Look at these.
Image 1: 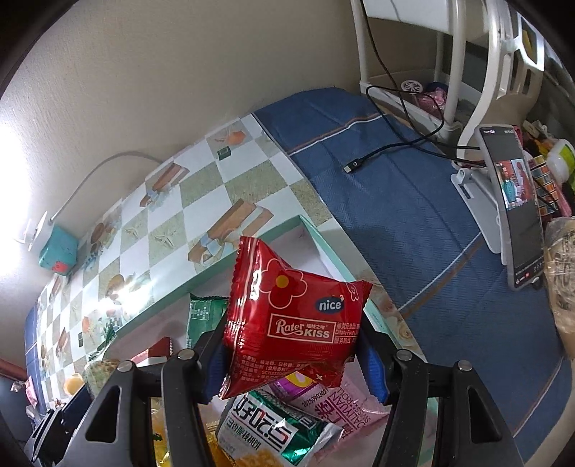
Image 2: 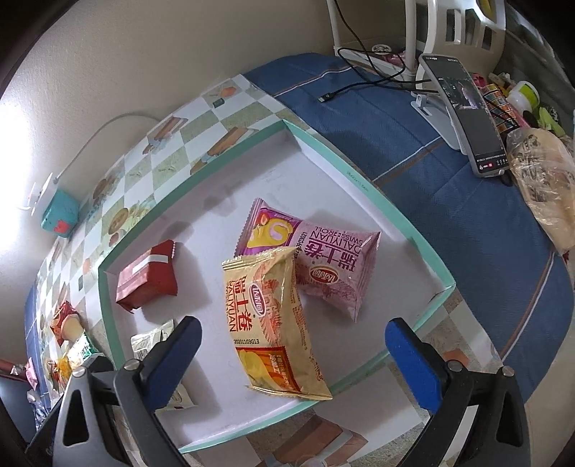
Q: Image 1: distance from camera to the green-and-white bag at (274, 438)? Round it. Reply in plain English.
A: The green-and-white bag at (274, 438) sits about 4 inches away.
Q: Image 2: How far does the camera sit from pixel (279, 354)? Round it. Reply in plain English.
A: I'd say 4 inches.
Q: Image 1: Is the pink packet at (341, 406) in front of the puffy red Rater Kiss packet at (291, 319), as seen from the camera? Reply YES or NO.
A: NO
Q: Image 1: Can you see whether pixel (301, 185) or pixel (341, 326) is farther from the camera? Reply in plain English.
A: My answer is pixel (301, 185).
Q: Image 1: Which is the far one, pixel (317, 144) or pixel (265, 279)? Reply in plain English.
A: pixel (317, 144)
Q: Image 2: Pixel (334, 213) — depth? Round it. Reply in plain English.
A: About 8 inches from the camera.
